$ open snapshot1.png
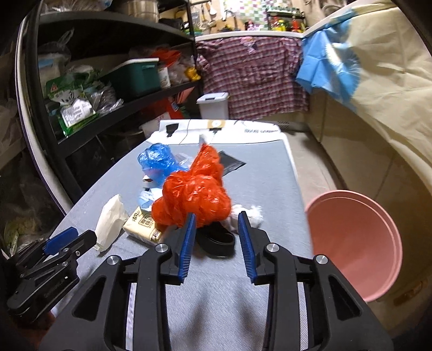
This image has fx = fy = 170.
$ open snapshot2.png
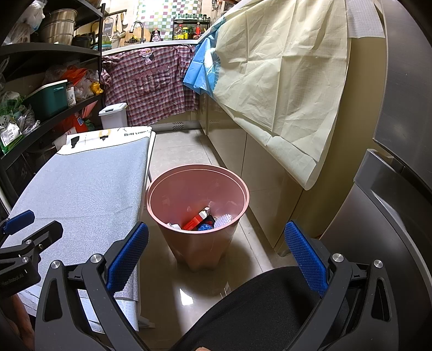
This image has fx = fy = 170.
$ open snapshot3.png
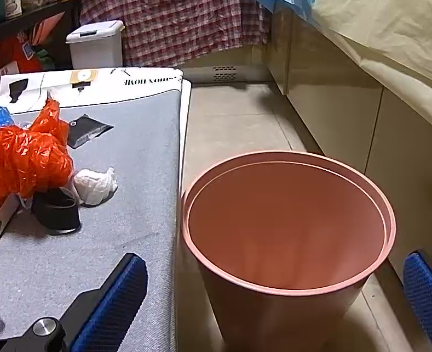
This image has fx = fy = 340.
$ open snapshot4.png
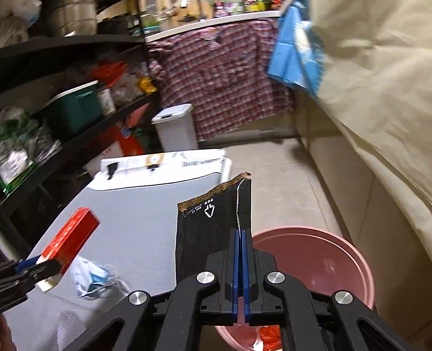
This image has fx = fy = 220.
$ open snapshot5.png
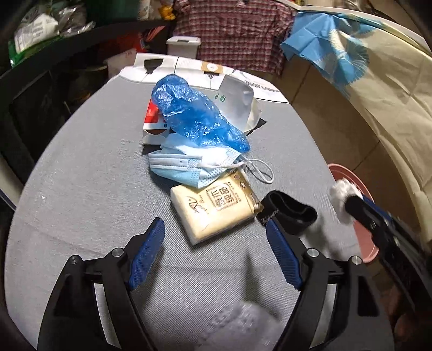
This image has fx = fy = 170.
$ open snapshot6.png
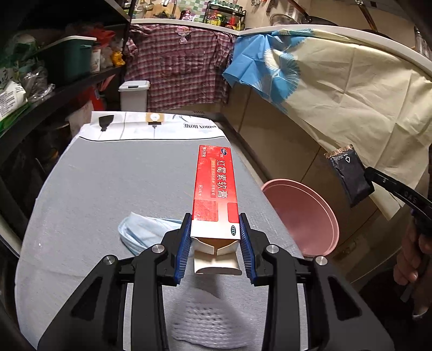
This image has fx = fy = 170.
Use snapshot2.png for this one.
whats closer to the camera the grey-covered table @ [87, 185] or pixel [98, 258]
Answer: Pixel [98, 258], I think.
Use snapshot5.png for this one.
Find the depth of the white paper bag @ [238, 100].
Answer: 219 millimeters or so.
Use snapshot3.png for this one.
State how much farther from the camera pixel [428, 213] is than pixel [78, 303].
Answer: Depth difference is 302 millimeters.
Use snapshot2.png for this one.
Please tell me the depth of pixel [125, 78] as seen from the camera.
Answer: 1041 millimeters.
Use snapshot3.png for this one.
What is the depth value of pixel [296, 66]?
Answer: Its depth is about 975 millimeters.
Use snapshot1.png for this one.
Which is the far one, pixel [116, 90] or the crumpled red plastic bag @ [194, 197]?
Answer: I'd go with pixel [116, 90].
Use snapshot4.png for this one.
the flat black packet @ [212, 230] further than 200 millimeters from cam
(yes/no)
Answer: no
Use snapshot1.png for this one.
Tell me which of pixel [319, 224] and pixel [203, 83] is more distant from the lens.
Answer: Pixel [203, 83] is deeper.
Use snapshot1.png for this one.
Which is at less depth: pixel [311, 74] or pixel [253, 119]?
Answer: Pixel [311, 74], it seems.
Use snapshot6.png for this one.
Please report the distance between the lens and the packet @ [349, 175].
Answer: Roughly 180 millimeters.
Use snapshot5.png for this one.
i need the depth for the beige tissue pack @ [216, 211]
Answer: Around 137 millimeters.
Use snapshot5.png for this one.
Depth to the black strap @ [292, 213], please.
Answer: I'd say 154 millimeters.
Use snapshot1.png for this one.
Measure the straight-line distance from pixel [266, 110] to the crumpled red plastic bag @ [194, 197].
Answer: I get 1192 millimeters.
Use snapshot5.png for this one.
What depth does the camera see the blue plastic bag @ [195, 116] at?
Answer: Around 153 millimeters.
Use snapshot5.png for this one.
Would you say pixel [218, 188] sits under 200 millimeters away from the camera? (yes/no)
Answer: yes
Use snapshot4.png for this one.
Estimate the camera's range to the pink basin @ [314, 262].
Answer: It's about 371 millimeters away.
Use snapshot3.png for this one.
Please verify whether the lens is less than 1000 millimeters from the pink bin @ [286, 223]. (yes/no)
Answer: yes
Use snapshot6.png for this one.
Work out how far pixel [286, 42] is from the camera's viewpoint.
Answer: The depth is 509 millimeters.
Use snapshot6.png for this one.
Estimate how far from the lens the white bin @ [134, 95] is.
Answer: Roughly 838 millimeters from the viewpoint.
